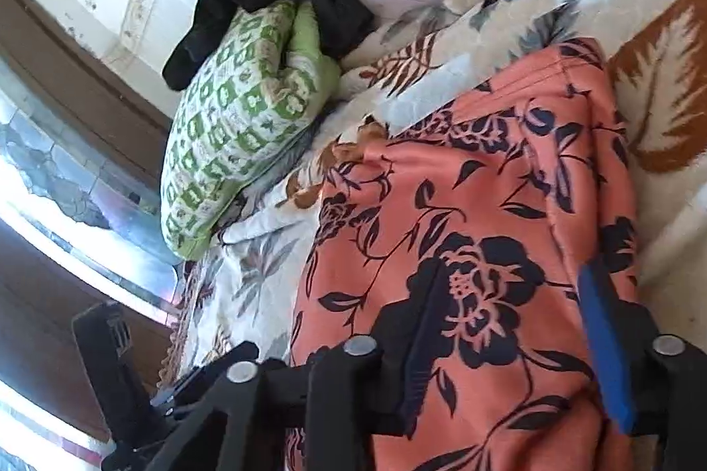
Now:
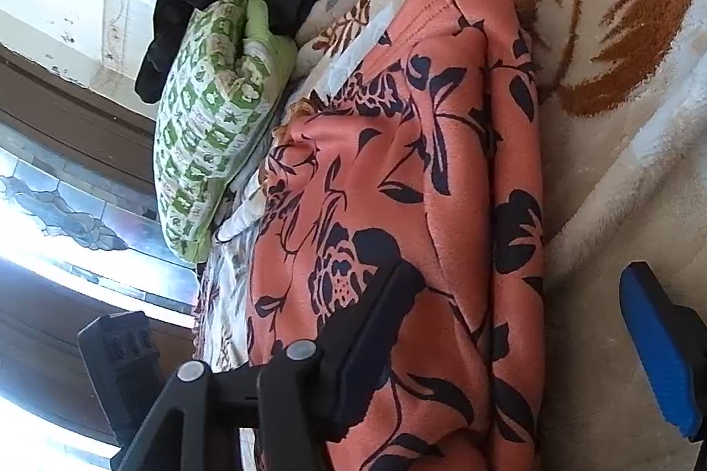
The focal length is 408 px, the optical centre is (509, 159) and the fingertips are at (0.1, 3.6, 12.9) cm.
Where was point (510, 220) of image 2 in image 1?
[615, 237]
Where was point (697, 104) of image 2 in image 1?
out of view
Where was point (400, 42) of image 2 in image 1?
[503, 92]
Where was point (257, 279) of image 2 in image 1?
[323, 277]
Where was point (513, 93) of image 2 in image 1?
[614, 149]
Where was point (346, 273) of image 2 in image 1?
[467, 272]
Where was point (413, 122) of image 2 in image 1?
[522, 160]
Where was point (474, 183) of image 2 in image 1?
[591, 208]
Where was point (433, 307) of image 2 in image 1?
[552, 297]
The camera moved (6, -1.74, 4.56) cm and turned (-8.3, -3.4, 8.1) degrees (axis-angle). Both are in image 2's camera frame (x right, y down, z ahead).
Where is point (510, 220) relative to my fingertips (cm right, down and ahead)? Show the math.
In image 1: (615, 237)
Lens distortion: small
With the camera's turn undone = (615, 237) rotated by (8.3, 3.4, -8.1) degrees = (645, 161)
Shift in x = 645 - 510 = 135 px
Pixels from centre = 645 - 509 = 136 px
Depth = (focal length × move right - pixels from centre × move ahead) / shift = (408 × 6 - 136 × 4.56) / 135 = (2448 - 620.16) / 135 = 1827.84 / 135 = 13.5 cm
Right of the camera = (x - centre x) × depth / focal length = (510 - 509) × 13.5 / 408 = 0.0 cm
Down from the camera = (y - centre y) × depth / focal length = (220 - 159) × 13.5 / 408 = 2.0 cm
Offset = (right, down, depth) - fingertips = (0.0, 2.0, 13.5) - (0.1, 3.6, 12.9) = (-0.1, -1.6, 0.6) cm
Between the fingers? maybe
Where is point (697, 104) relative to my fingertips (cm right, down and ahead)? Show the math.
In image 1: out of view, so can't triangulate
Estimated depth ≈ 11.4 cm
Right of the camera ≈ 5.7 cm
Down from the camera ≈ -1.7 cm
Offset = (right, down, depth) - fingertips = (5.7, -1.7, 11.4) - (0.1, 3.6, 12.9) = (5.6, -5.3, -1.5) cm
Between the fingers? no
